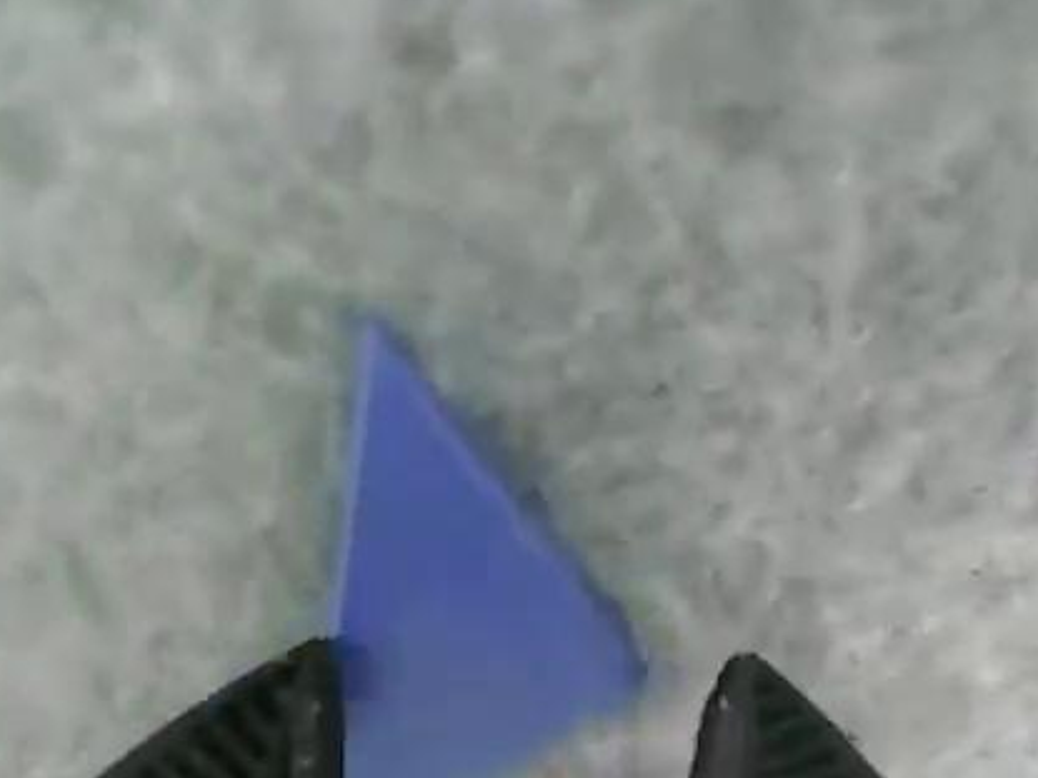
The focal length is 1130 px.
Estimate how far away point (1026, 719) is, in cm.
13.1
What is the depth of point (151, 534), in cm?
12.4
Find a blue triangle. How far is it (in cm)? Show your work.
Location: (466, 719)
Endpoints: (334, 598), (627, 628)
Size in pixels = sqrt((627 - 334)^2 + (628 - 598)^2) = 295 px
Actual size: about 3.2 cm
Distance from the camera = focal length * actual size / size in pixels = 1130 * 3.2 / 295 = 12.3 cm
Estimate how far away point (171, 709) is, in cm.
13.4
